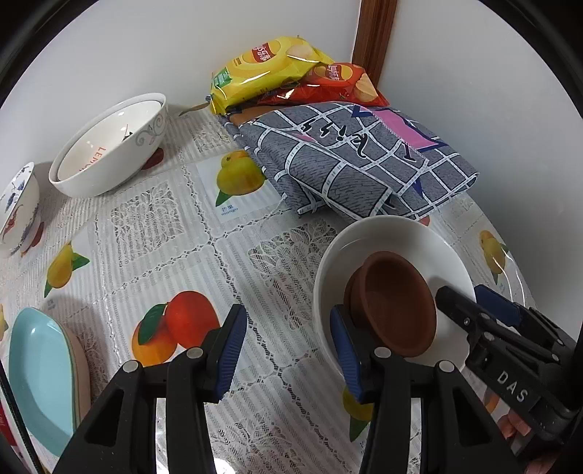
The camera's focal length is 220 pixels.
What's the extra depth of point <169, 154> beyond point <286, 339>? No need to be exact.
90 mm

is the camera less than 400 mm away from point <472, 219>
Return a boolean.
true

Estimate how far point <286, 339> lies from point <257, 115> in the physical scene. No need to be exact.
293 mm

